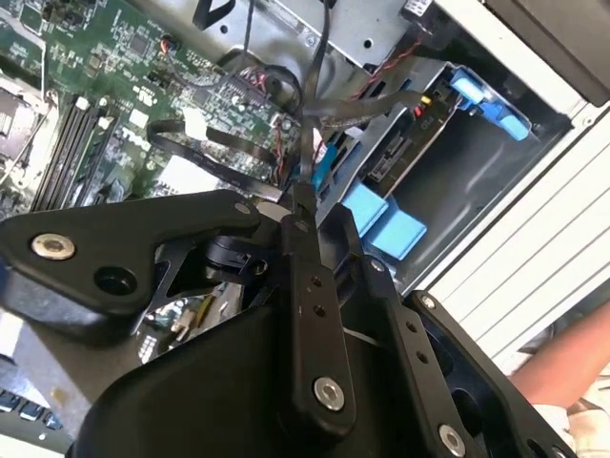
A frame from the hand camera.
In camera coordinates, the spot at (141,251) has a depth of 7.6cm.
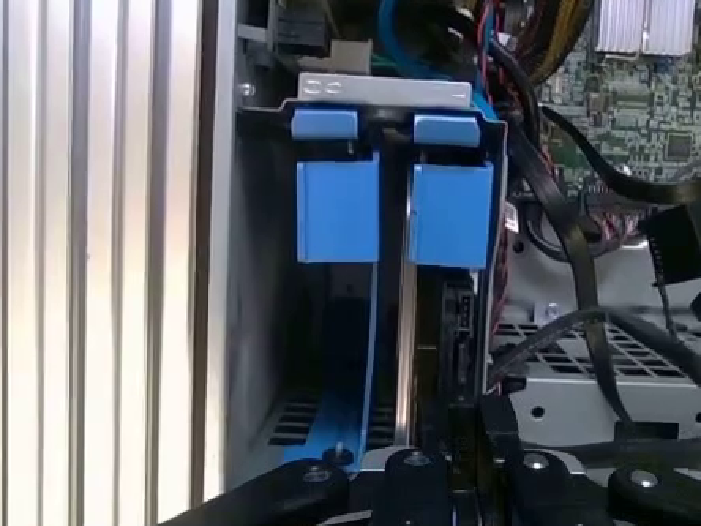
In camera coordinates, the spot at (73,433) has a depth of 34.6cm.
